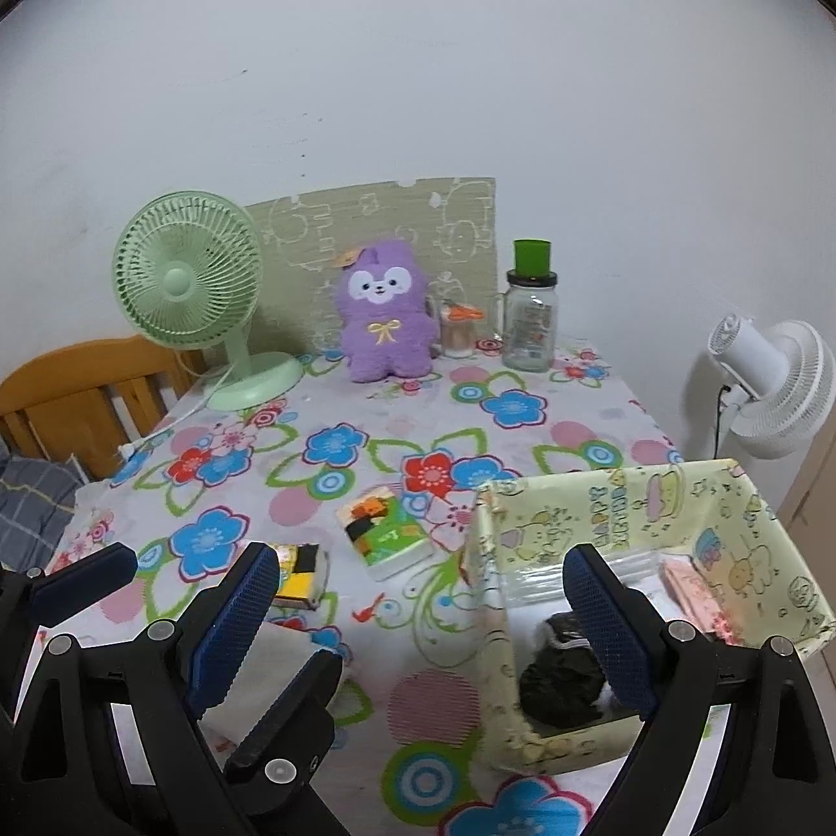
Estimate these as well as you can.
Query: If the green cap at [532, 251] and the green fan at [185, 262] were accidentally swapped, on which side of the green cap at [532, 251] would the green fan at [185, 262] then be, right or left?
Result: right
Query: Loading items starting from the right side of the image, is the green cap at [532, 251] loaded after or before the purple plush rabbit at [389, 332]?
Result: before
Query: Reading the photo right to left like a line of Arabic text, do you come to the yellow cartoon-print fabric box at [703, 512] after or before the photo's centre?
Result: before
